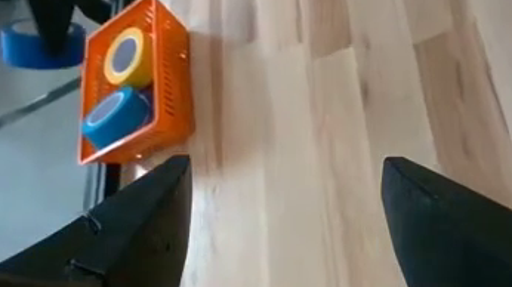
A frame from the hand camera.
Among the yellow roll near [128, 61] and the blue tape roll near [119, 116], the end effector's fingertips are closer to the blue tape roll.
In the left-right direction, the orange basket near [167, 129] is displaced from the claw by 9 cm to the left.
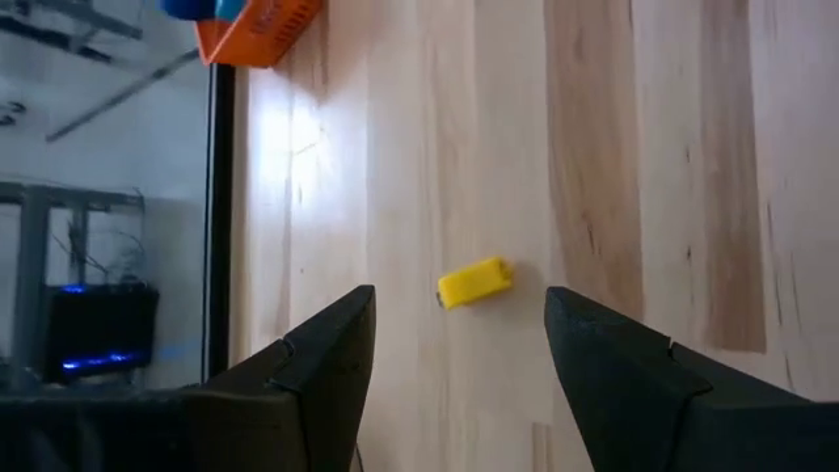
In the left-right direction, the basket near [249, 41] is displaced from the claw by 15 cm to the left.
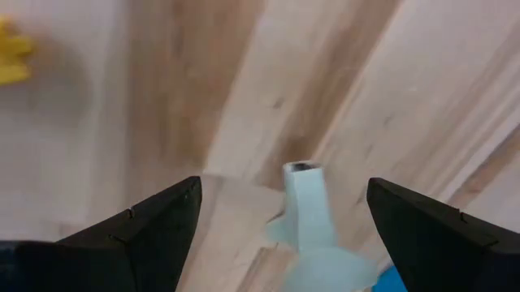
In the left-right direction, the small yellow block near [15, 45] is displaced from the claw by 8 cm to the left.
